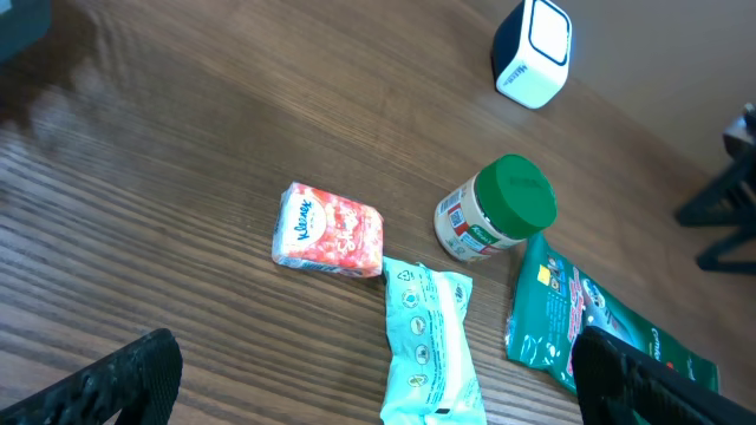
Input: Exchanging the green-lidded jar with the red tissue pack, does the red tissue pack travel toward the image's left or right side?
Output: Right.
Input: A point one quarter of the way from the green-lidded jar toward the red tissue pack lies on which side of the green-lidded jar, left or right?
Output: Left.
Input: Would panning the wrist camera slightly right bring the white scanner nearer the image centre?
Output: Yes.
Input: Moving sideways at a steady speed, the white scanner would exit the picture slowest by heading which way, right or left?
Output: Left.
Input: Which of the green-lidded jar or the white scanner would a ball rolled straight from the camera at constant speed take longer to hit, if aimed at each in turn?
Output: The white scanner.
